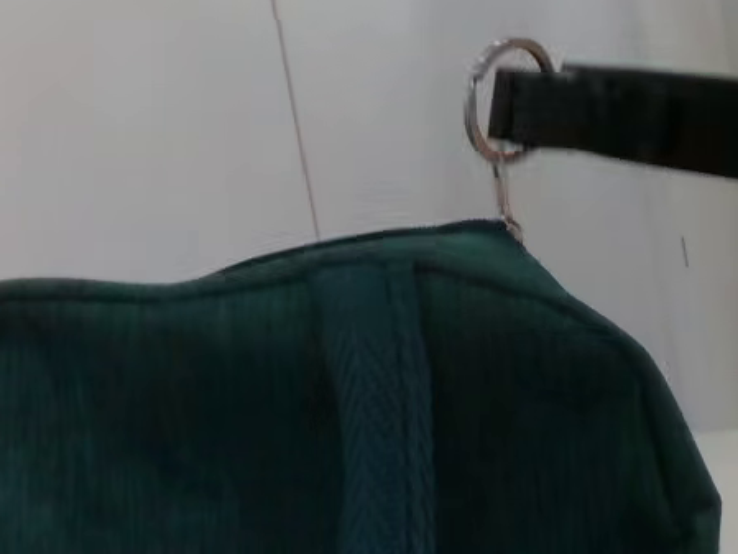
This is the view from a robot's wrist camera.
How far away does pixel column 96, row 35 sit from the point where this was shot? Tell me briefly. It's 21.8 in away.
38 in: is pixel column 178, row 242 farther than that from the camera? Write 1 for yes and 0 for no. 0
Depth to pixel column 288, row 135, please. Tell me briefly. Looks like 26.4 in.
Pixel column 574, row 38 closer than pixel column 724, row 2? Write 1 for yes and 0 for no. 1
